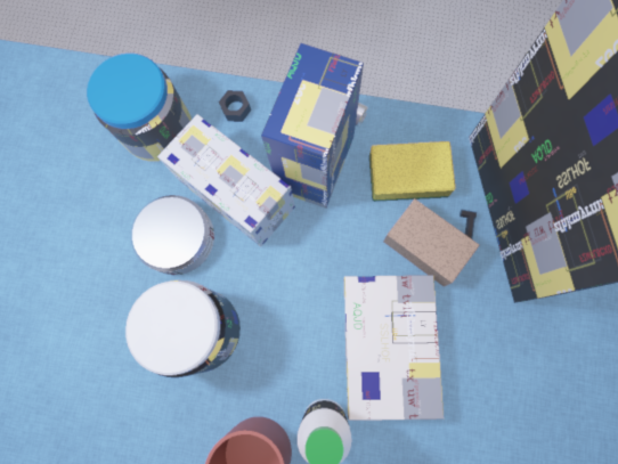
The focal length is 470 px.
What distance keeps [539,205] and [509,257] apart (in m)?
0.098

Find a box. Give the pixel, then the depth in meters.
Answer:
[392, 348], 0.475 meters

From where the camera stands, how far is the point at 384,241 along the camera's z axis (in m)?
0.521

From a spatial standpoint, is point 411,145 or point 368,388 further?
point 411,145

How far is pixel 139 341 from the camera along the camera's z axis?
41.2 cm

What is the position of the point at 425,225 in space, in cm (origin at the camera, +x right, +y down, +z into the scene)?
(12.3, -0.7, 49.5)

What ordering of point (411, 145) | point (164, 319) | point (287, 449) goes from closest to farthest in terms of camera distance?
1. point (164, 319)
2. point (287, 449)
3. point (411, 145)

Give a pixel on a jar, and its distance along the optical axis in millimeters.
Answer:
(137, 104), 471 millimeters

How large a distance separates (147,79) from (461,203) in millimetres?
363

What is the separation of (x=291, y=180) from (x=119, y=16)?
1.506 metres

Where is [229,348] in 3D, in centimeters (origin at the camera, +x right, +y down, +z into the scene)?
(-7.9, 11.7, 47.1)

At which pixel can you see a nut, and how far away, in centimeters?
[230,99], 56.8 centimeters

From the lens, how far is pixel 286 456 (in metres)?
0.432

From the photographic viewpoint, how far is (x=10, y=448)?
1.617ft

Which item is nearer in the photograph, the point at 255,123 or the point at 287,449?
the point at 287,449

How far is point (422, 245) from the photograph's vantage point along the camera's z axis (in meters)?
0.490

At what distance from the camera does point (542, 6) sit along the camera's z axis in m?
1.608

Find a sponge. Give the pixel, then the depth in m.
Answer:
(412, 171), 0.517 m

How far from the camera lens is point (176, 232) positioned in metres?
0.505

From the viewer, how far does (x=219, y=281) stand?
52.6cm

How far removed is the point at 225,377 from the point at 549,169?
373mm
